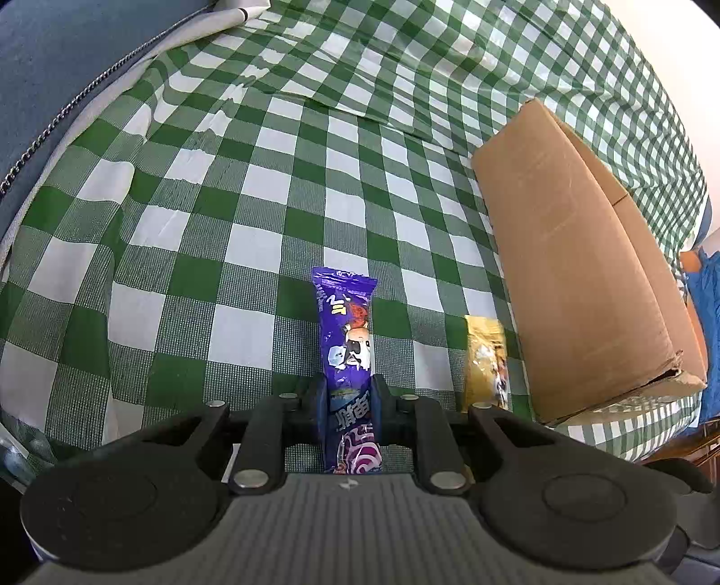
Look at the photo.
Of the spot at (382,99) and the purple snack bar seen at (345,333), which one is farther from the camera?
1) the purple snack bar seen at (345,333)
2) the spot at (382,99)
2)
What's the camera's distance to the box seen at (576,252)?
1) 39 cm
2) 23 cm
2)
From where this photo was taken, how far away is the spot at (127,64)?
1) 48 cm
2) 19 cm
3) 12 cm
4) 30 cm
2)
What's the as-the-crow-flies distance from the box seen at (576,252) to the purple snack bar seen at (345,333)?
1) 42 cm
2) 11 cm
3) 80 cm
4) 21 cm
4)
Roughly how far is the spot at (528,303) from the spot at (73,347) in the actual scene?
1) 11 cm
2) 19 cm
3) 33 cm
3)
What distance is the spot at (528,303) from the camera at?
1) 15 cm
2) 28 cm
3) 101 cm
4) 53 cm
2)
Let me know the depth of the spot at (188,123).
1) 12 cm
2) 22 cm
2)
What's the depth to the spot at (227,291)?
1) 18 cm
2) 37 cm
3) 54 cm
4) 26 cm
1)
